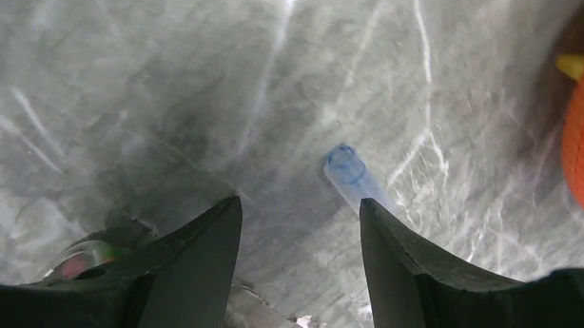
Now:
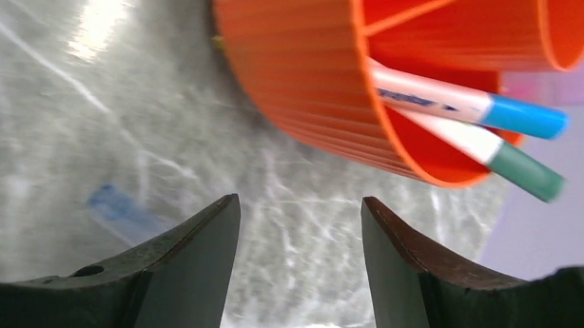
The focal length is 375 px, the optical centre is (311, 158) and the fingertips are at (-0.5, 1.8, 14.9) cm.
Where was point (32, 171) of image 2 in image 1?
[344, 107]
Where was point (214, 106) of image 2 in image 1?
[506, 117]
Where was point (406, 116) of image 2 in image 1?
out of view
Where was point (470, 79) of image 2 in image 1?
out of view
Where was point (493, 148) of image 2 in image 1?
out of view
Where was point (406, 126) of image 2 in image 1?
out of view
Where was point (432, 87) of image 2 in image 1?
out of view
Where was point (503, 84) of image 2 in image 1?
out of view
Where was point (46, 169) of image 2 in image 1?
[354, 110]
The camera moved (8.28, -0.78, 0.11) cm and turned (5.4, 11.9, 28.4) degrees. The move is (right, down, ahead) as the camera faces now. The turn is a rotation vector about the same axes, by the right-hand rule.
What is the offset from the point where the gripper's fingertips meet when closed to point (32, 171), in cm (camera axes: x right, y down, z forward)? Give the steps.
Same point in image 1: (344, 107)
Lens distortion: small
Without the rotation = (344, 107) rotated by (-5.4, -11.9, -28.4) degrees = (249, 151)
Disparity in x = 249 - 32 = 217 px
Pixels from centre = 249 - 311 = -62 px
Depth = (focal length * move right - pixels from centre * move ahead) / disparity = (375 * 8.28 - (-62) * 0.11) / 217 = (3105 - (-6.82)) / 217 = 3111.82 / 217 = 14.3 cm
Right of the camera ~ -10.8 cm
Down from the camera ~ 0.5 cm
Offset = (right, down, depth) - fingertips = (-10.8, 0.5, 14.3) - (-0.5, 1.8, 14.9) = (-10.3, -1.3, -0.6) cm
Is that point where the fingertips would close? no
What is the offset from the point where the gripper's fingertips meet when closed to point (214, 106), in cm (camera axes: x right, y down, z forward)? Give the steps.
Same point in image 1: (506, 117)
Lens distortion: small
Without the rotation = (506, 117) rotated by (-5.4, -11.9, -28.4) degrees = (386, 91)
Disparity in x = 386 - 214 = 172 px
Pixels from centre = 386 - 311 = 75 px
Depth = (focal length * move right - pixels from centre * move ahead) / disparity = (375 * 8.28 - 75 * 0.11) / 172 = (3105 - 8.25) / 172 = 3096.75 / 172 = 18.0 cm
Right of the camera = (x - centre x) * depth / focal length = (214 - 311) * 18.0 / 375 = -4.7 cm
Down from the camera = (y - centre y) * depth / focal length = (106 - 158) * 18.0 / 375 = -2.5 cm
Offset = (right, down, depth) - fingertips = (-4.7, -2.5, 18.0) - (-0.5, 1.8, 14.9) = (-4.2, -4.3, 3.1) cm
Is that point where the fingertips would close? no
